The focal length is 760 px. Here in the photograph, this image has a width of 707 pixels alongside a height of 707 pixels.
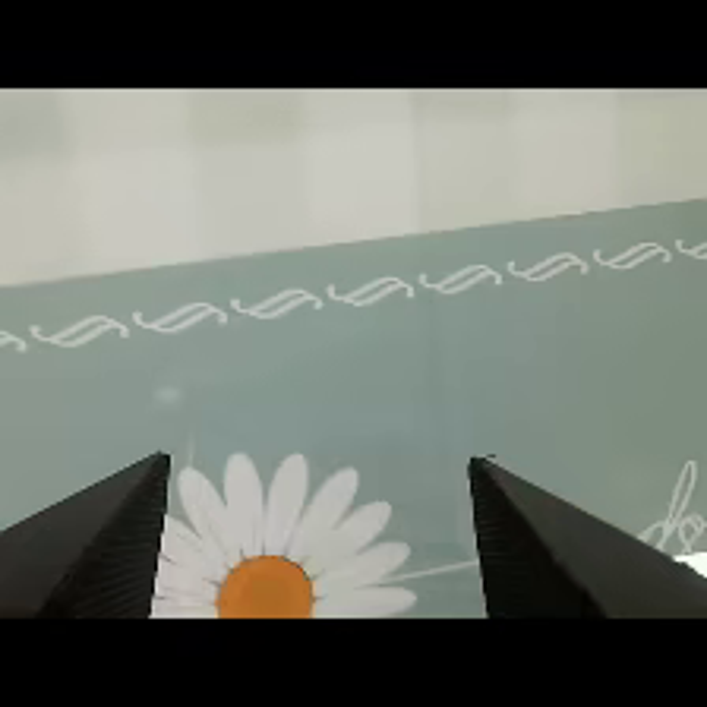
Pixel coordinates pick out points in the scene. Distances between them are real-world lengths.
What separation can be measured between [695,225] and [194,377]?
0.206m

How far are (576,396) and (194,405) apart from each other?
5.98 inches

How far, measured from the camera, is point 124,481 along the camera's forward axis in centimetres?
10.4

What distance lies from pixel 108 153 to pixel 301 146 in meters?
0.066

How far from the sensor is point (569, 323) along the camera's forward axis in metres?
0.300

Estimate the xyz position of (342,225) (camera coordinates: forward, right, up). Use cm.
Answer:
(27.6, 0.5, 5.1)

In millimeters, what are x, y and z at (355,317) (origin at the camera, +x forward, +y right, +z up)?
(284, 10, 18)

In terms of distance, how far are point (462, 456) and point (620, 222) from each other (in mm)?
110

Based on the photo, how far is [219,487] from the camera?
0.287m

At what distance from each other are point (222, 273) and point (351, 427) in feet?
0.252

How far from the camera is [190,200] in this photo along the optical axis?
26.4 cm

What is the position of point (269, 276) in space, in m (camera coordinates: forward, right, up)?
(0.275, -0.022, 0.033)

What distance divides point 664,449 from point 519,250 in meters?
0.108

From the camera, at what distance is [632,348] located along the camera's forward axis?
307 millimetres

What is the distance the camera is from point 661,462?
32.0 centimetres

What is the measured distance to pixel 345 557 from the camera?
302mm

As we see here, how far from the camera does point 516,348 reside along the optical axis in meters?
0.298

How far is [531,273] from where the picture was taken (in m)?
0.293
